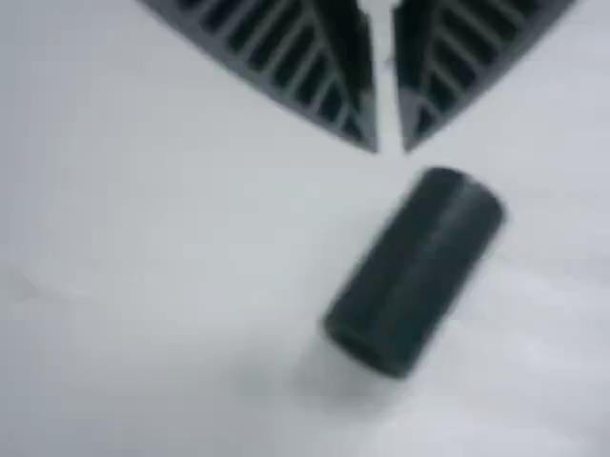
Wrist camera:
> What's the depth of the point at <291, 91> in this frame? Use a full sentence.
Measured from the camera, the point at <291, 91> is 0.078 m away.
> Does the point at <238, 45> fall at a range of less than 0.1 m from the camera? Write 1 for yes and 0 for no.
1
